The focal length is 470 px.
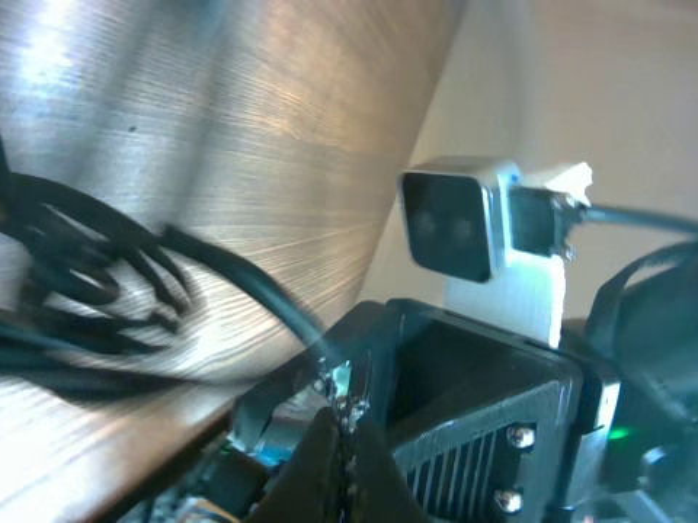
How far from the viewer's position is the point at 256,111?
1.239 feet

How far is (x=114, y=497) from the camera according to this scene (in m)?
0.415

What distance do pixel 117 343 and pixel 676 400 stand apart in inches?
13.05

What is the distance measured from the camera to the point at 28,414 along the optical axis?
0.284 meters

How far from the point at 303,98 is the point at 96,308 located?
25.8cm

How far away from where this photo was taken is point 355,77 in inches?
20.79

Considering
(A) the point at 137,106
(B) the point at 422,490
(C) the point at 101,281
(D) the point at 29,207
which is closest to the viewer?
(B) the point at 422,490

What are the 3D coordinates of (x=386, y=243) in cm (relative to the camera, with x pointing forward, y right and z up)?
(98.3, 7.7, 3.8)

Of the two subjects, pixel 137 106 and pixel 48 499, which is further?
pixel 48 499

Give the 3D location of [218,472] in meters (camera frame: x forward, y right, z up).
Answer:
(0.504, -0.140, -0.227)

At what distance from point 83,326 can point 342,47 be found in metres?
0.347

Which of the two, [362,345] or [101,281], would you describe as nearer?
[362,345]

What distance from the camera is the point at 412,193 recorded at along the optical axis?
0.180 metres

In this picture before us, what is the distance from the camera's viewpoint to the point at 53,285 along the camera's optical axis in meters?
0.263

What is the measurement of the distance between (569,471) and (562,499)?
0.035 feet

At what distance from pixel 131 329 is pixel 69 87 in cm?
18.0

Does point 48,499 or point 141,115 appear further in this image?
point 48,499

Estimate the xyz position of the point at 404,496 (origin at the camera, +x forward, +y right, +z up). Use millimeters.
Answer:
(60, 7, -30)

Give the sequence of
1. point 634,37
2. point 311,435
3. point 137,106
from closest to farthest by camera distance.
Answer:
point 311,435 → point 137,106 → point 634,37

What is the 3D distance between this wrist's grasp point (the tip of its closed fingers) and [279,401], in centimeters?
6.4

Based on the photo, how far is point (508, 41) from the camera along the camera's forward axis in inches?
33.55

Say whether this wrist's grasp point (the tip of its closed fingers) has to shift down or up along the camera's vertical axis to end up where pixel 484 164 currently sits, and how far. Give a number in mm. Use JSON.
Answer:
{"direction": "up", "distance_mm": 68}

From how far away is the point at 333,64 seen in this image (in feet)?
1.532

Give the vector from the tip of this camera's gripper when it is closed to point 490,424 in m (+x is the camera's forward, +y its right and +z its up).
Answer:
(0.037, 0.041, -0.012)

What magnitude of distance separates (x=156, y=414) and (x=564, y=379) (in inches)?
15.31

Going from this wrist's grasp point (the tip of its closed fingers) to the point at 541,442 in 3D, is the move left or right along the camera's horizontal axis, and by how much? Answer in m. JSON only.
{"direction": "right", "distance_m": 0.058}

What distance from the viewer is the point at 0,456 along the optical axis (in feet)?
0.908
